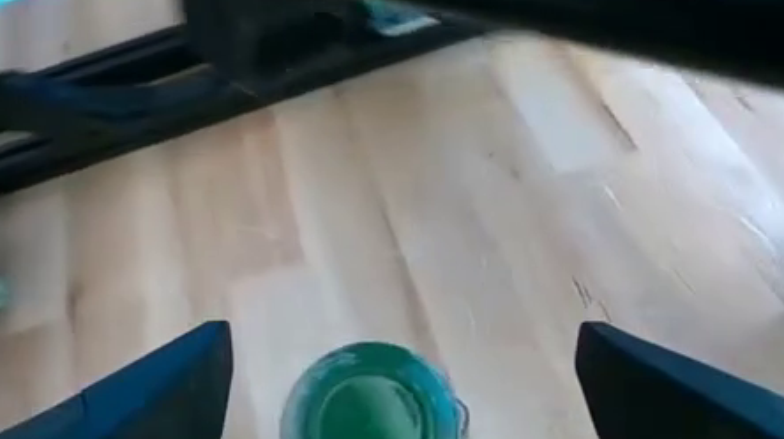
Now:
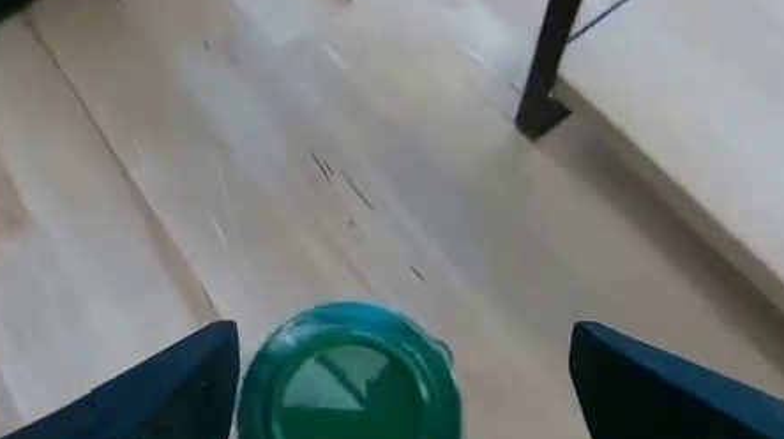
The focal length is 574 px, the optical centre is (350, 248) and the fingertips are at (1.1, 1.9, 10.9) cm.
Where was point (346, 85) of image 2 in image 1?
[618, 223]
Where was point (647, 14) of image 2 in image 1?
out of view
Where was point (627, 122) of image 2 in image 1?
out of view
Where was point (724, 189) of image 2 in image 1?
out of view
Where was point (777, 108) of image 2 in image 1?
out of view
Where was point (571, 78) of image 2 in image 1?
out of view
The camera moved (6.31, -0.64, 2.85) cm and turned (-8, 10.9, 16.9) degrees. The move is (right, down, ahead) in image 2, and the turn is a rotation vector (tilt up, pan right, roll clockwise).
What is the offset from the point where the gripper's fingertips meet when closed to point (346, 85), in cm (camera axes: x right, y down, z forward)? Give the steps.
Match in image 1: (618, 223)
Lens distortion: small
Without the rotation = (618, 223) rotated by (8, -10.9, -16.9) degrees = (471, 88)
Shift in x = 471 - 346 = 125 px
Pixels from centre = 471 - 350 = 121 px
Depth = (focal length * move right - pixels from centre * move ahead) / shift = (574 * 6.31 - 121 * 2.85) / 125 = (3621.94 - 344.85) / 125 = 3277.09 / 125 = 26.2 cm
Right of the camera = (x - centre x) * depth / focal length = (346 - 350) * 26.2 / 574 = -0.2 cm
Down from the camera = (y - centre y) * depth / focal length = (85 - 248) * 26.2 / 574 = -7.4 cm
Offset = (right, down, depth) - fingertips = (-0.2, -7.4, 26.2) - (1.1, 1.9, 10.9) = (-1.3, -9.3, 15.3) cm
Between the fingers? no
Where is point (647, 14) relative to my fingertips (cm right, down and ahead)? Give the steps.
Match in image 1: out of view, so can't triangulate
Depth ~ 19.8 cm
Right of the camera ~ 10.4 cm
Down from the camera ~ -8.1 cm
Offset = (right, down, depth) - fingertips = (10.4, -8.1, 19.8) - (1.1, 1.9, 10.9) = (9.3, -10.0, 8.9) cm
Between the fingers? no
